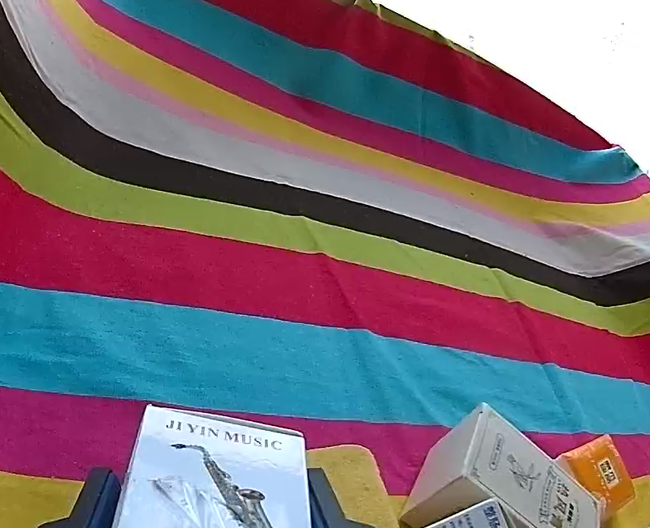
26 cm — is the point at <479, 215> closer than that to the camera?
No.
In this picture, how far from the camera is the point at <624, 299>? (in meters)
0.546 m.
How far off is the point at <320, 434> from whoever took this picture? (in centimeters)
23.7 cm.
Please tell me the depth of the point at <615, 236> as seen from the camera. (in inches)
23.0 in.
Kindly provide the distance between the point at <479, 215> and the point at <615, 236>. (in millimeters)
223 mm.
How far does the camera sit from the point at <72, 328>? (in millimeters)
220 mm.
